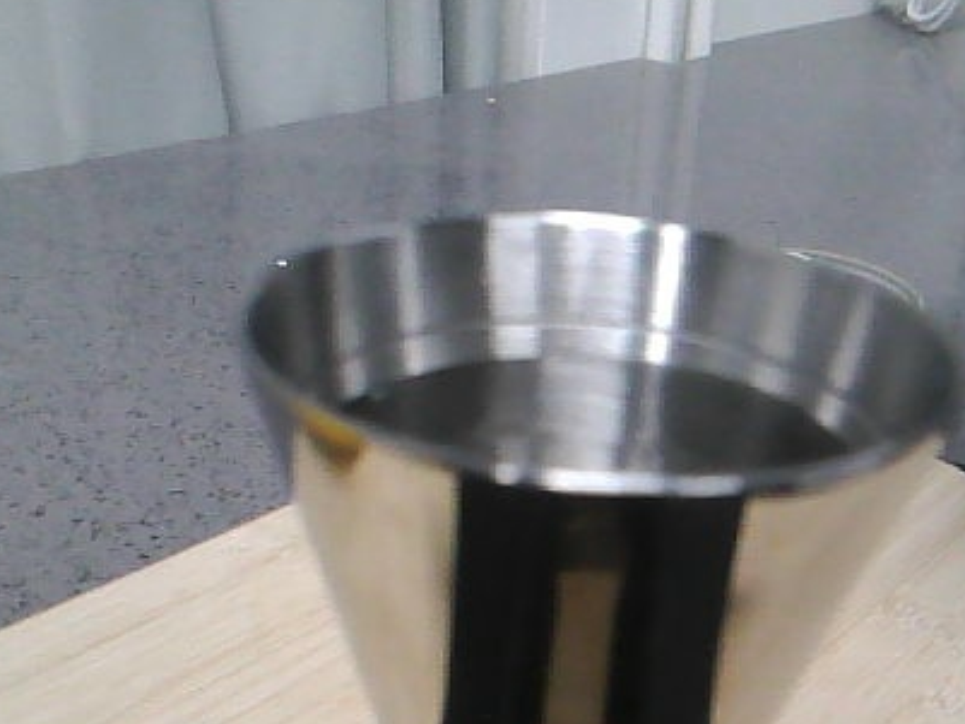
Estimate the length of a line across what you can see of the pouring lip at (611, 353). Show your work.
True size ~ 5.1 cm
Edge pixels: (249, 353), (951, 353)
Size in pixels = 951 - 249 = 702 px
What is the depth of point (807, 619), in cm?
7.2
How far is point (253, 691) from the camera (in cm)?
22.1
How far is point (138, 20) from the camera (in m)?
0.56
